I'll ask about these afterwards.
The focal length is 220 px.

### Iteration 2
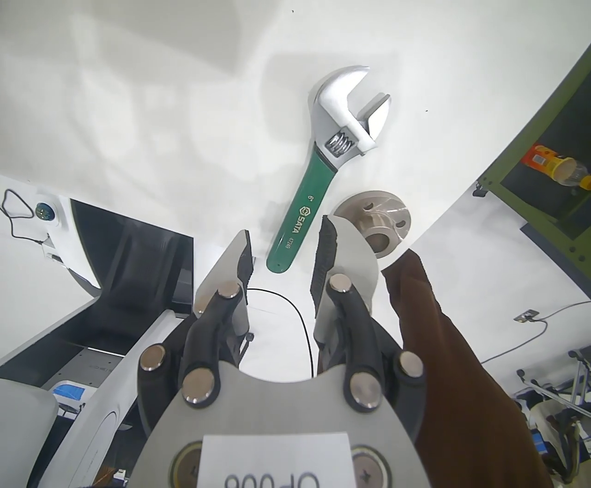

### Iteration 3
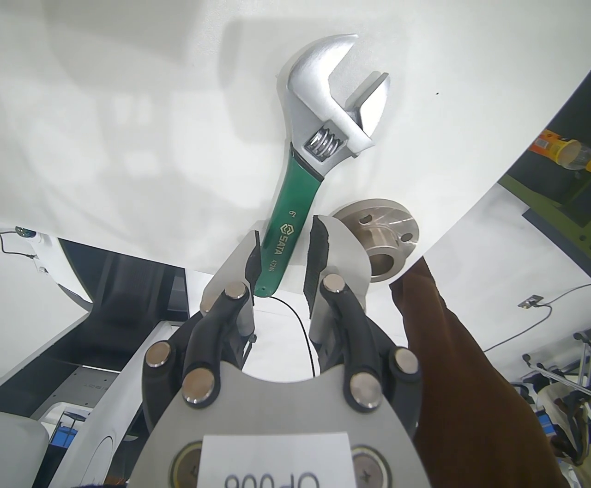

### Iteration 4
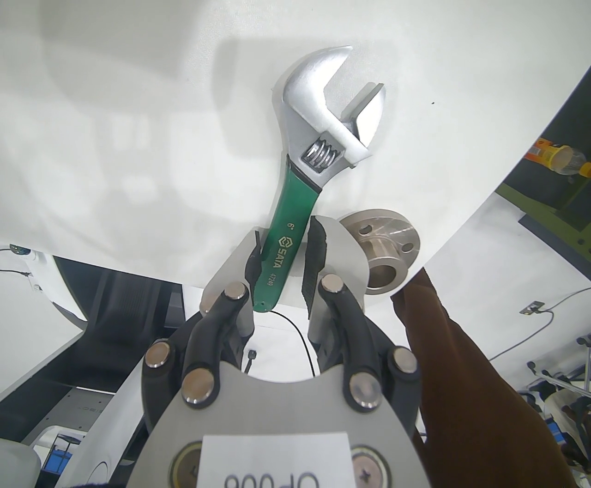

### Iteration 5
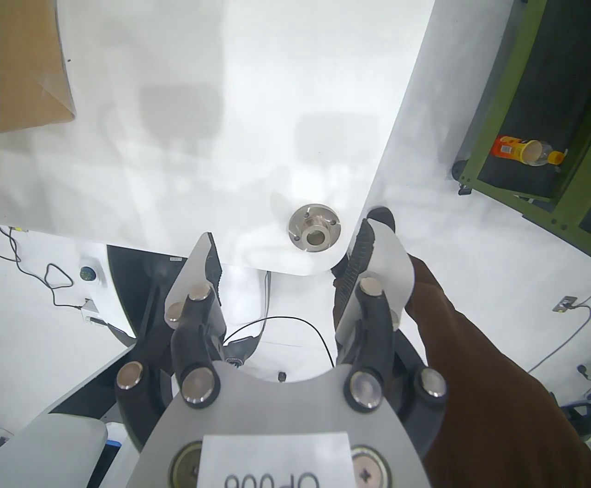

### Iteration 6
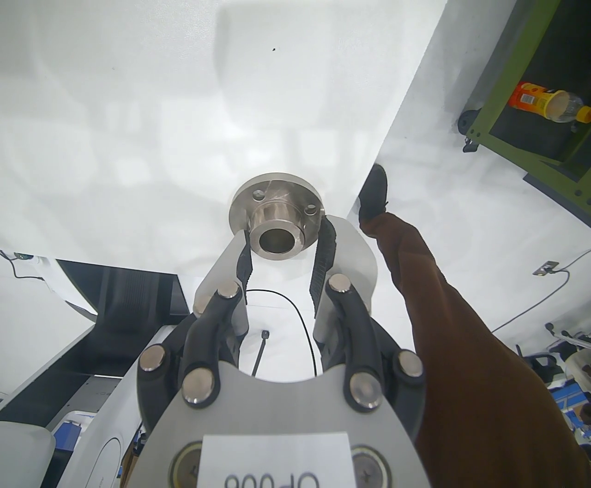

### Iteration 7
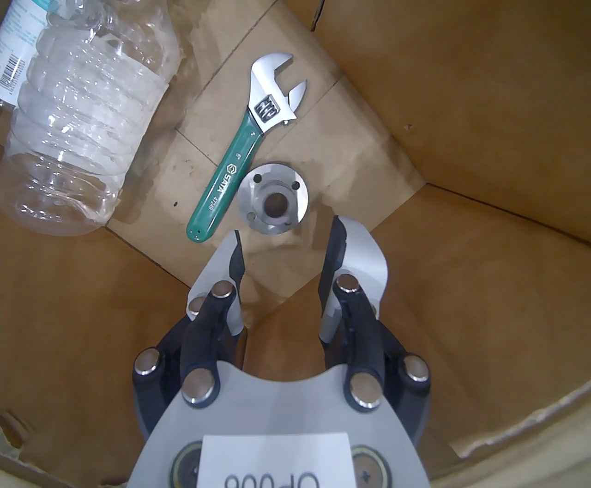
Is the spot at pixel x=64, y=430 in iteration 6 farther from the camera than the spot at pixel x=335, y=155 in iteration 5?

yes

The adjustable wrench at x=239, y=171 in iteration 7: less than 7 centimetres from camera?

no

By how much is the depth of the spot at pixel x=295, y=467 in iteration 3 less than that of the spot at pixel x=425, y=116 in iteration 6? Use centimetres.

63.3

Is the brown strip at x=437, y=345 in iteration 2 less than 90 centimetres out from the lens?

yes

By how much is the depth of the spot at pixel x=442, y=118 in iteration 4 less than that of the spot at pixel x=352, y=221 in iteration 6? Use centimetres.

82.5

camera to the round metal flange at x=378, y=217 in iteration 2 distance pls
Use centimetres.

15.0

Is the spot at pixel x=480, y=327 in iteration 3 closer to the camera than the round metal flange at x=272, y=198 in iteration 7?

no

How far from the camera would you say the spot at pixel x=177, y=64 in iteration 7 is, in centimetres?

13.0

